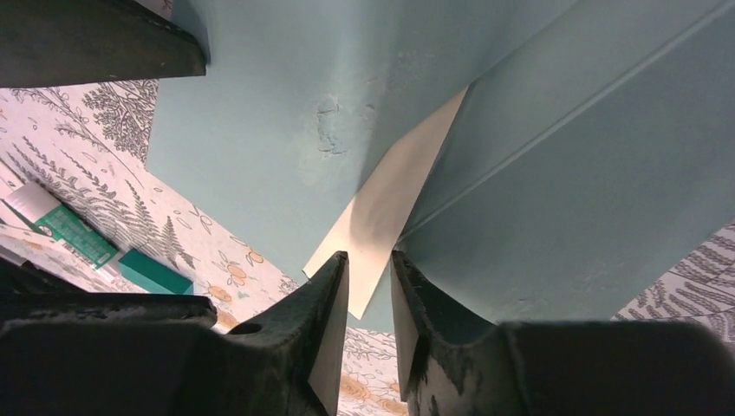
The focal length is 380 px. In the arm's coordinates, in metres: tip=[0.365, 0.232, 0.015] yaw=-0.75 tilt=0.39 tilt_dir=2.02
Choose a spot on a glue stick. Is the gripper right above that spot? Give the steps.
Glue stick: at (55, 220)
Spot straight below the gripper: (376, 243)
Offset right in the picture ~ -0.224 m
Offset up in the picture ~ -0.053 m (measured parallel to the ground, though from here the point appears above the landing spot)
Picture right, in the arm's axes = (cos(yaw), sin(yaw)) = (cos(-0.75), sin(-0.75)) = (0.732, -0.682)
Picture up, in the arm's axes = (-sin(yaw), cos(yaw)) = (0.682, 0.732)
Move = offset right * picture right + offset up * picture up = -0.224 * (0.732, -0.682) + (-0.053) * (0.682, 0.732) = (-0.200, 0.114) m
Goal = tip + move = (0.365, 0.232) + (-0.200, 0.114) = (0.165, 0.346) m
Distance to move = sqrt((-0.200)**2 + 0.114**2) = 0.230 m
Lined up (within 0.02 m)? 0.230 >= 0.02, so no
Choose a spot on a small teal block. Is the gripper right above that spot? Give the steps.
Small teal block: at (141, 269)
Spot straight below the gripper: (376, 243)
Offset right in the picture ~ -0.170 m
Offset up in the picture ~ -0.085 m
Picture right, in the arm's axes = (cos(yaw), sin(yaw)) = (cos(-0.75), sin(-0.75)) = (0.732, -0.682)
Picture up, in the arm's axes = (-sin(yaw), cos(yaw)) = (0.682, 0.732)
Move = offset right * picture right + offset up * picture up = -0.170 * (0.732, -0.682) + (-0.085) * (0.682, 0.732) = (-0.182, 0.054) m
Goal = tip + move = (0.365, 0.232) + (-0.182, 0.054) = (0.183, 0.286) m
Distance to move = sqrt((-0.182)**2 + 0.054**2) = 0.190 m
Lined up (within 0.02 m)? 0.190 >= 0.02, so no
